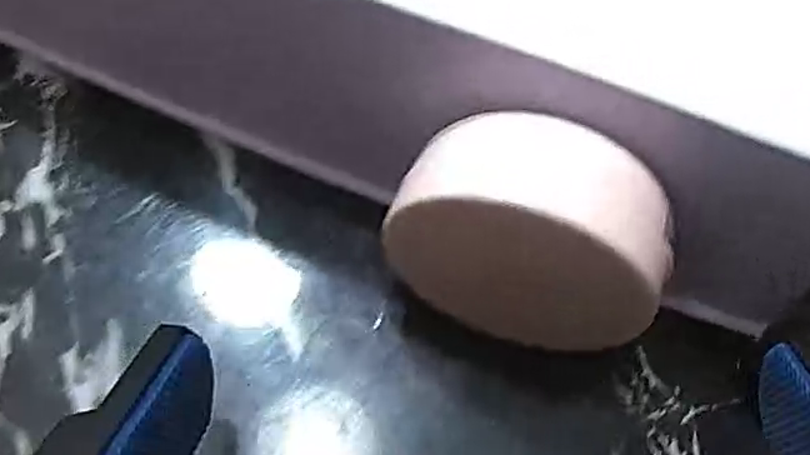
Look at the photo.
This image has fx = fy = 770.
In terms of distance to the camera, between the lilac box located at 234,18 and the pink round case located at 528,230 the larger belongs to the lilac box.
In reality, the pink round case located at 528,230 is 0.046 m wide.
